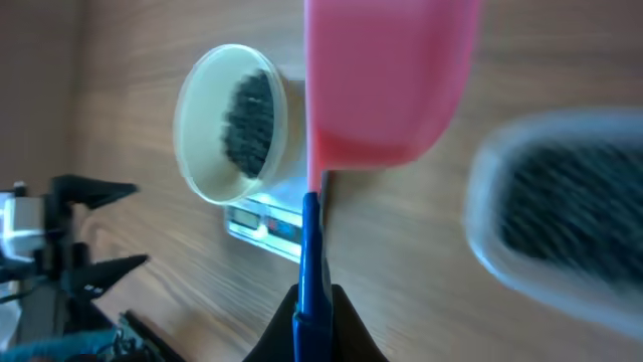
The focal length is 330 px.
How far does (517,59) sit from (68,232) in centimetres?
50.0

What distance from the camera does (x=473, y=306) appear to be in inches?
11.69

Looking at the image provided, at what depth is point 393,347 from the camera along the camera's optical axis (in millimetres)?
343

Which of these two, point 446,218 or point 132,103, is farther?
point 132,103

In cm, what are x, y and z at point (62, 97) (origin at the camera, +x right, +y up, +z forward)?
(-67.4, 22.0, 85.1)

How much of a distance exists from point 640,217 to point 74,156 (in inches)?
42.76

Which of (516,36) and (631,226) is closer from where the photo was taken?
(631,226)

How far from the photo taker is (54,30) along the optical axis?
812mm

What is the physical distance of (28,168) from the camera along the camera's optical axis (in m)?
0.830

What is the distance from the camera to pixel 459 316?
304mm

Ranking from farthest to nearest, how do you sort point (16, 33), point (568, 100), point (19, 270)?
point (16, 33) → point (19, 270) → point (568, 100)

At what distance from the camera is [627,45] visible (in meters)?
0.237

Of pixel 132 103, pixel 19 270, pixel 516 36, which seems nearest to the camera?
pixel 516 36

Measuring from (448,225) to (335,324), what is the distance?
0.270 meters

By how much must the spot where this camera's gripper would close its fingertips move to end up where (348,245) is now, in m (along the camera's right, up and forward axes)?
(0.034, -0.040, 0.280)

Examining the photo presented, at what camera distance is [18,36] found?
0.767 metres

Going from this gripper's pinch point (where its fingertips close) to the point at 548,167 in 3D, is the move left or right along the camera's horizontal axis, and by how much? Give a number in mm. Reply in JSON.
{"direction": "right", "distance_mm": 162}

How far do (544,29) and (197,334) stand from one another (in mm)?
616

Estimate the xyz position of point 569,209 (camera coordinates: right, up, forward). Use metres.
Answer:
(0.174, -0.020, 0.224)

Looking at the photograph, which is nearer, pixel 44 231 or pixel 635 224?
pixel 635 224

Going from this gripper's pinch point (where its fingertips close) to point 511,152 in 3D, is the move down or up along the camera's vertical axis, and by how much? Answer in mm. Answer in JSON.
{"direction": "up", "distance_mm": 54}

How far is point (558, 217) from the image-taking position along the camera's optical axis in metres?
0.228

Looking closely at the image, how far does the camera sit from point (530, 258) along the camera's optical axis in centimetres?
23.6

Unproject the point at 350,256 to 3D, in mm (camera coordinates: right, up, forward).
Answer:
(36, -88, 373)

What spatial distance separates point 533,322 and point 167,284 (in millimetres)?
572

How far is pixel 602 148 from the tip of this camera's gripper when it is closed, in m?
0.226

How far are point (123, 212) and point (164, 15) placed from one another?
0.415 m
